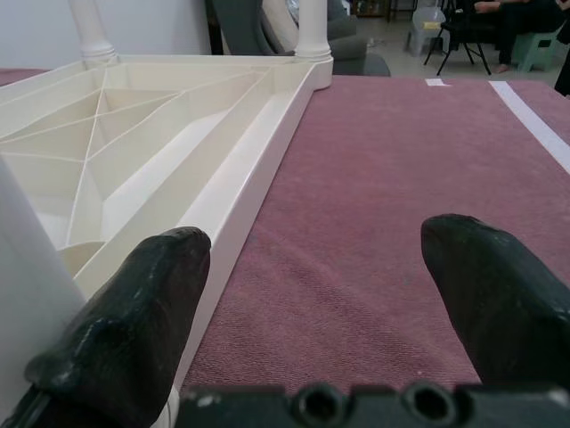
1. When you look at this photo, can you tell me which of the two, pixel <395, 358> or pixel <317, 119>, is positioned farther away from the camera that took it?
pixel <317, 119>
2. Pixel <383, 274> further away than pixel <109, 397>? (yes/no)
yes
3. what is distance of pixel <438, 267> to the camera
3.7 inches
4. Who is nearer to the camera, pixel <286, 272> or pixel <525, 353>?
pixel <525, 353>
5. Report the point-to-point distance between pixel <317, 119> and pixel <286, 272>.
9.8 inches
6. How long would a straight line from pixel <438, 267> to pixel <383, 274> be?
4.3 inches
